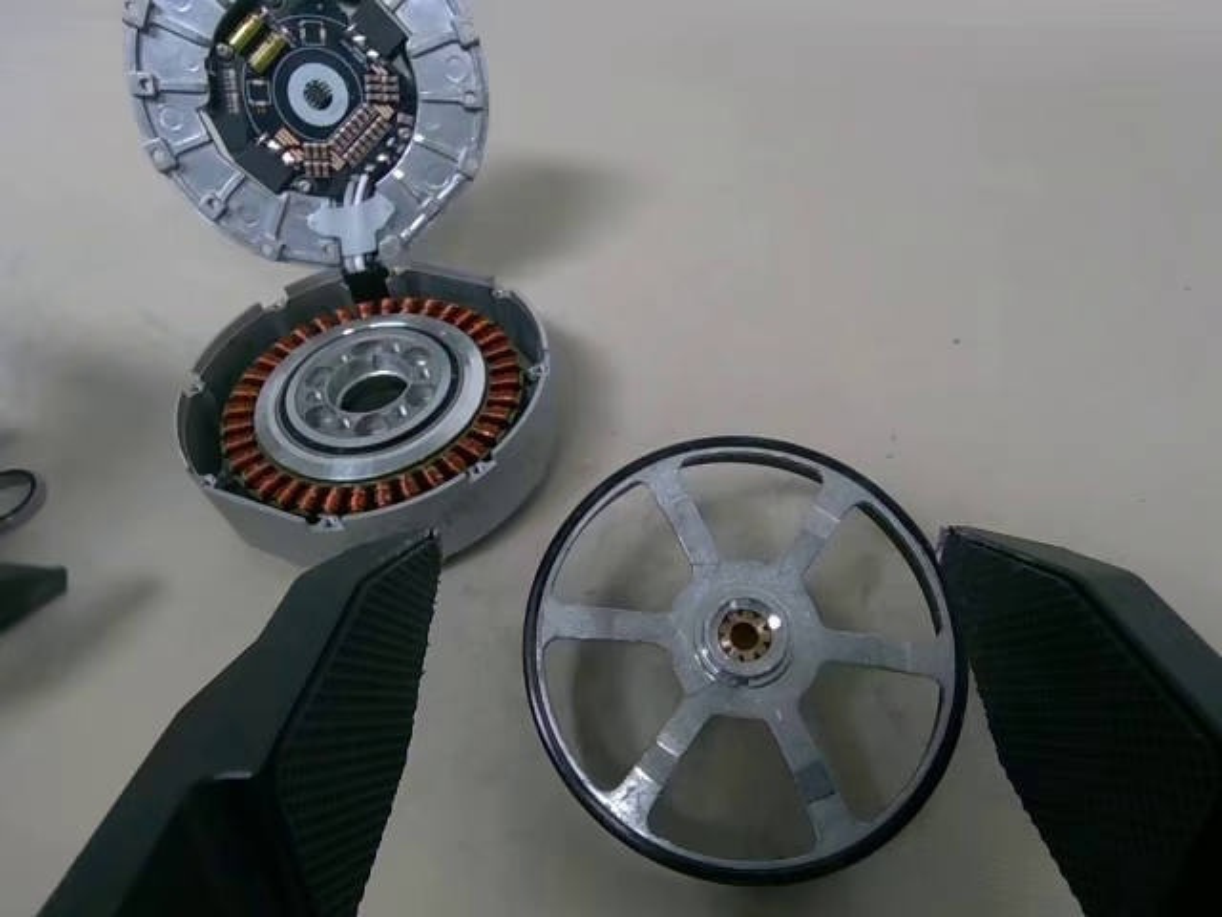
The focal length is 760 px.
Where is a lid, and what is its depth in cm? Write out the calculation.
Location: (316, 125)
Opposite edges: (144, 135), (485, 135)
Size in pixels = 485 - 144 = 341 px
Actual size ≈ 9.0 cm
Depth = focal length · actual size / size in pixels = 760 · 9.0 / 341 = 20.1 cm
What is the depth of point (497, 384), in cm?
19.6
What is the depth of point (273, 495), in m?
0.178
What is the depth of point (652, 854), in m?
0.131
